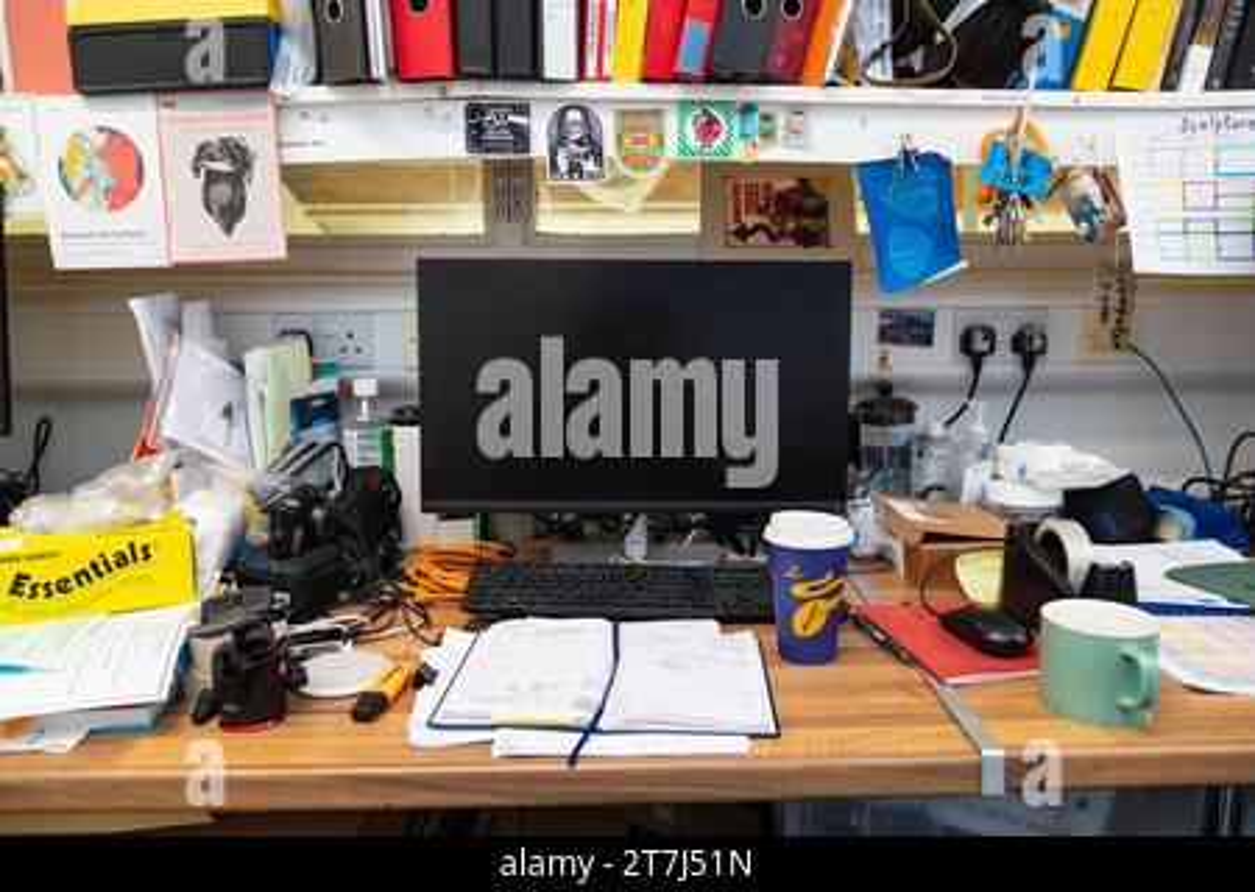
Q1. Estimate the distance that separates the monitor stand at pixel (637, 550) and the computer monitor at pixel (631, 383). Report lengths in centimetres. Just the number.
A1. 20.2

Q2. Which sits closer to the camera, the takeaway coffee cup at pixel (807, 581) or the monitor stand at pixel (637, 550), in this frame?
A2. takeaway coffee cup

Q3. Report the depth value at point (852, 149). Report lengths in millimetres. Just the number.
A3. 1339

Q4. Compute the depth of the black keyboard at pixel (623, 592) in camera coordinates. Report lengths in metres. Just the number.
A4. 1.197

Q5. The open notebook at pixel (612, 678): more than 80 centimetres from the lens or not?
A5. Yep

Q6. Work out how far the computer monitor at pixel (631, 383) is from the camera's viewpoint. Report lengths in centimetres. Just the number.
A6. 131.4

